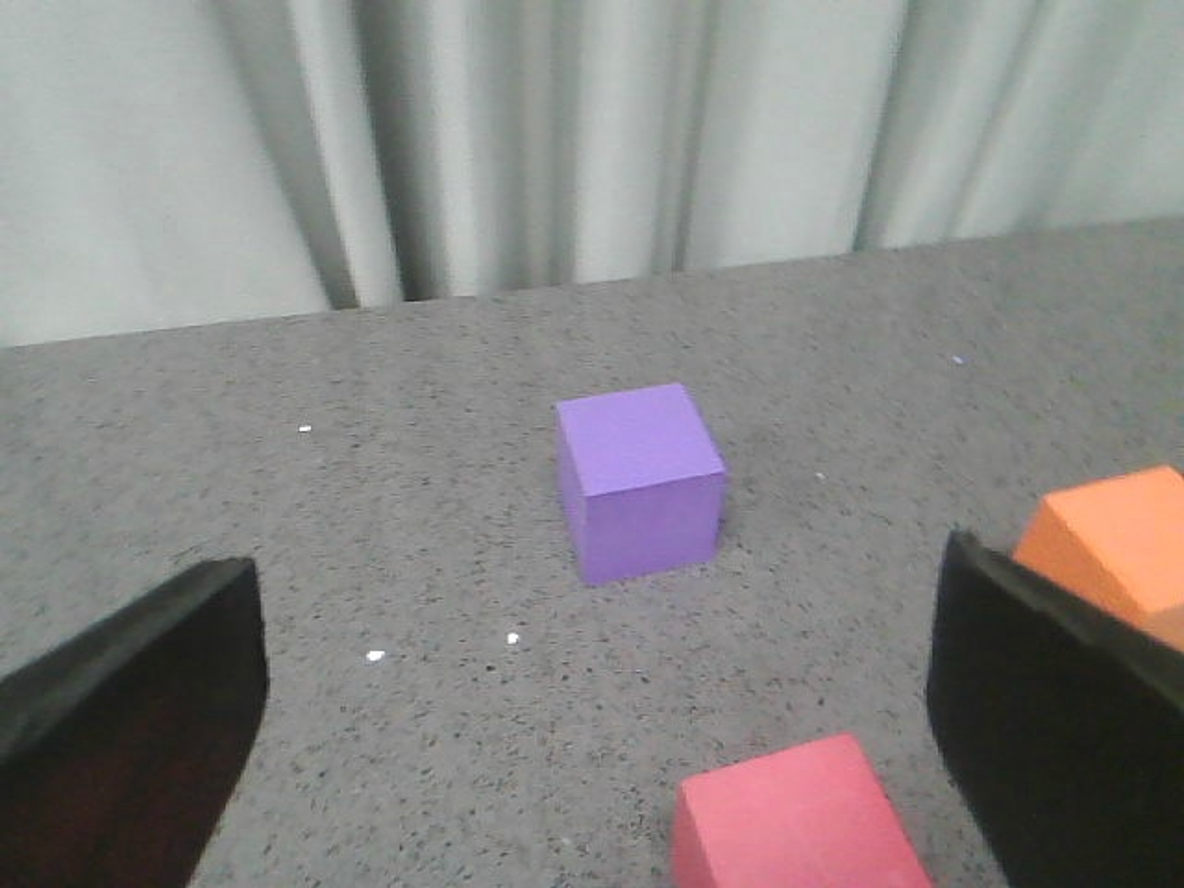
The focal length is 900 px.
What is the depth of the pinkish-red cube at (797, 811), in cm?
26.7
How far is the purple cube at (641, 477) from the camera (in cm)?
40.4
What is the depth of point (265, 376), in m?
0.517
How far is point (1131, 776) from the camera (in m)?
0.069
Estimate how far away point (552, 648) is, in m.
0.381
